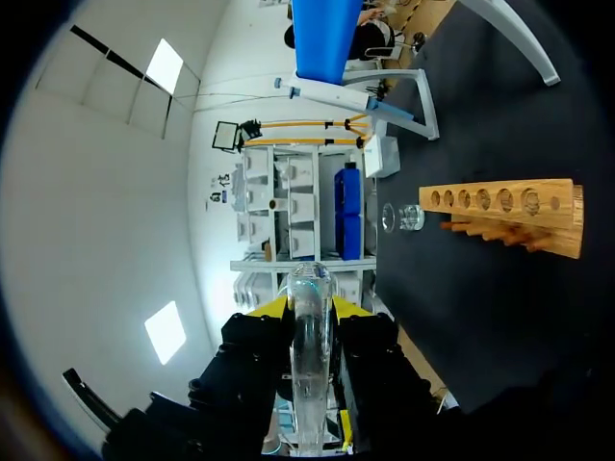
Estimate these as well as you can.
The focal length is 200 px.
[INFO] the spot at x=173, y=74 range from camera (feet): 5
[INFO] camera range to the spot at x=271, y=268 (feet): 6
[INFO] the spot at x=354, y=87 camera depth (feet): 7
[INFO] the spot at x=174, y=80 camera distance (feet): 5
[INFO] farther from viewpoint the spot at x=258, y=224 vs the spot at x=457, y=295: spot at x=258, y=224
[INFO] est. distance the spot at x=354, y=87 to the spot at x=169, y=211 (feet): 9
